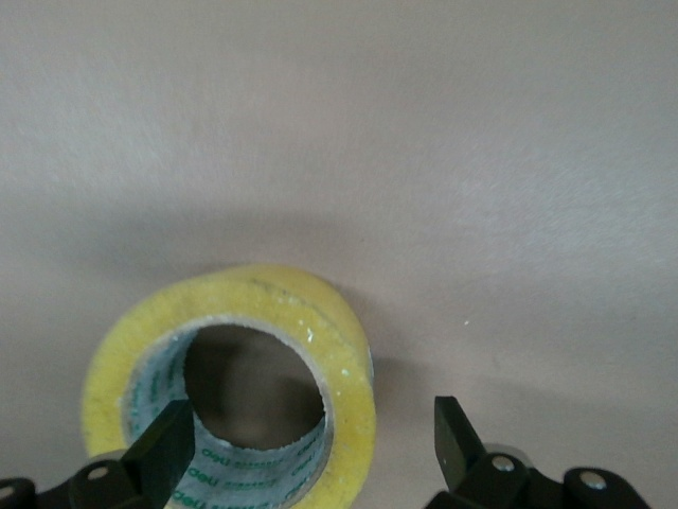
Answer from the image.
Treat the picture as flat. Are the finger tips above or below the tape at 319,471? above
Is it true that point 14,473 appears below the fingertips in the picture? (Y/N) Y
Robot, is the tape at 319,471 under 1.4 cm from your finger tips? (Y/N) N
